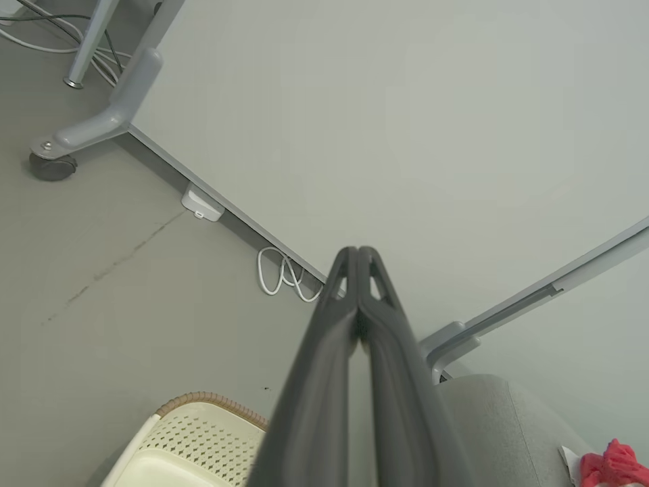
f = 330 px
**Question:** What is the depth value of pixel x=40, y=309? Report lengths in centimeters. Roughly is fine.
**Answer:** 52 centimeters

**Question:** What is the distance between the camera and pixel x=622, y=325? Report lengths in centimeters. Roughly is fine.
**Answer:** 81 centimeters

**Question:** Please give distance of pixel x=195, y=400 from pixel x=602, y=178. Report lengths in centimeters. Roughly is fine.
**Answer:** 84 centimeters

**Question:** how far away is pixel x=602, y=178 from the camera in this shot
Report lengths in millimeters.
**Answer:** 625 millimeters

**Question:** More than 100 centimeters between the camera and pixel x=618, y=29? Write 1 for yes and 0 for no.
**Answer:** 0

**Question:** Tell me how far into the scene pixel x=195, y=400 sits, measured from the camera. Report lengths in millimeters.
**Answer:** 422 millimeters

